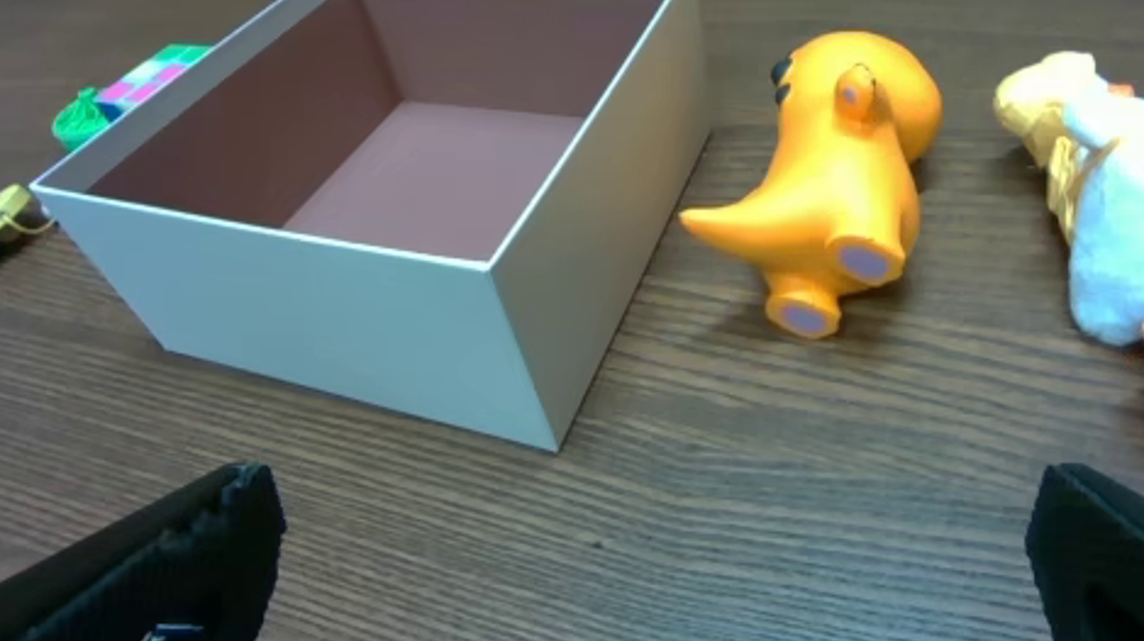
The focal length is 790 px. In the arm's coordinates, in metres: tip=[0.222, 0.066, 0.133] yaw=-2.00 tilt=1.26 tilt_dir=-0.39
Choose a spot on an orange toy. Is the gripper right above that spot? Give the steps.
Orange toy: pixel (823, 227)
Going straight down, the gripper lands: below the image
Gap right in the image ≈ 0.047 m
Gap up in the image ≈ 0.149 m
Image right, in the arm's axes = (cos(yaw), sin(yaw)) = (cos(-2.00), sin(-2.00)) = (-0.416, -0.909)
Image up, in the arm's axes = (-sin(yaw), cos(yaw)) = (0.909, -0.416)
Move = gap right · image right + gap up · image up = 0.047 · (-0.416, -0.909) + 0.149 · (0.909, -0.416) = (0.116, -0.105) m
Target = tip + move = (0.222, 0.066) + (0.116, -0.105) = (0.338, -0.039) m
Distance to move = √(0.116² + (-0.105)²) = 0.156 m
Lined up (within 0.02 m)? 0.156 ≥ 0.02, so no
